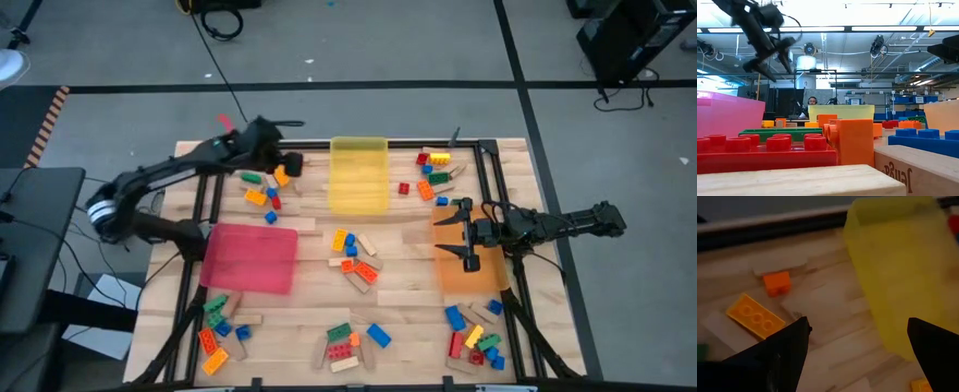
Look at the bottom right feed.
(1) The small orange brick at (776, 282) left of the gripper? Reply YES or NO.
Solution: YES.
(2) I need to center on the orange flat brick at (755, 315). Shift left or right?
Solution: Left.
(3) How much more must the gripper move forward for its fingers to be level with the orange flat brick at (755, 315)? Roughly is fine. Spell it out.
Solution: Ten centimetres.
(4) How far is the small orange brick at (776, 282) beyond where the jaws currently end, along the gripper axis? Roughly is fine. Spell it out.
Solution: Thirteen centimetres.
